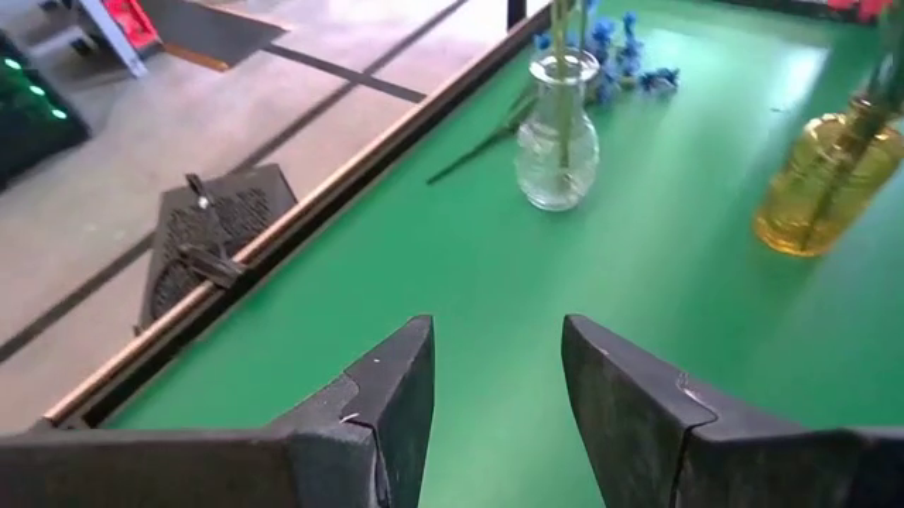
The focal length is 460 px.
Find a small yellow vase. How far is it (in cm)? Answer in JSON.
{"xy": [834, 175], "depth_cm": 32.0}
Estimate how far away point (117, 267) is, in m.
1.631
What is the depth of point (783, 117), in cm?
47.7
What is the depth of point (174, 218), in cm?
89.5
